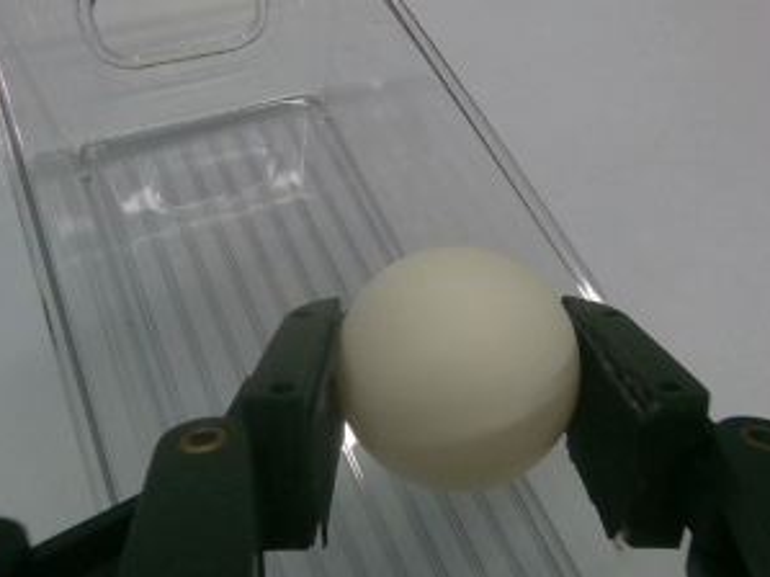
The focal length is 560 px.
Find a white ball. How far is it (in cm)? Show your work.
Pixel: (418, 405)
Edge pixels: (338, 369), (578, 369)
Apparent size = 578 - 338 = 240 px
Physical size ≈ 3.7 cm
Depth = focal length × physical size / apparent size = 560 × 3.7 / 240 = 8.6 cm
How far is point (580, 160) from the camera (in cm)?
23.5
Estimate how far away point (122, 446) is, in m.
0.159
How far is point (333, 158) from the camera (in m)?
0.214
